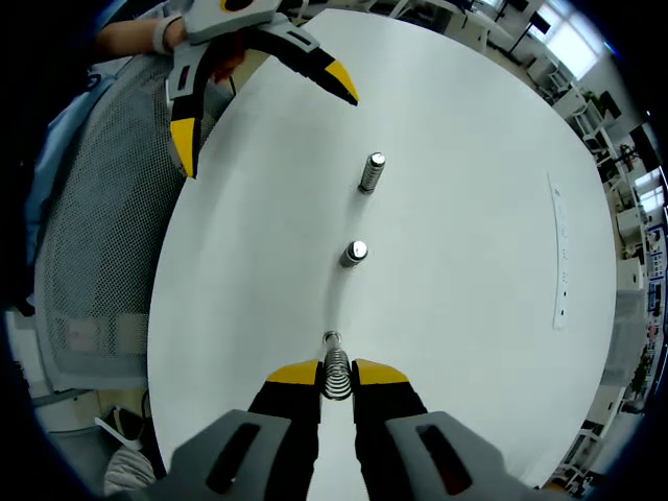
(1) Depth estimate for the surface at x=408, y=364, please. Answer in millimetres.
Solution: It's 202 millimetres away.
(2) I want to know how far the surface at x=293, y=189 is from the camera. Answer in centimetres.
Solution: About 22.0 centimetres.
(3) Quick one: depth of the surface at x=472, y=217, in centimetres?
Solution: Depth: 23.1 centimetres.
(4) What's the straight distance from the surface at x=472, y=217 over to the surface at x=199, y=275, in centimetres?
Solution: Roughly 31.9 centimetres.
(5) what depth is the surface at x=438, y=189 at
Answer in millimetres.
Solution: I'd estimate 233 millimetres.
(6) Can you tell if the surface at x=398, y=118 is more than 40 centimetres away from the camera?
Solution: No
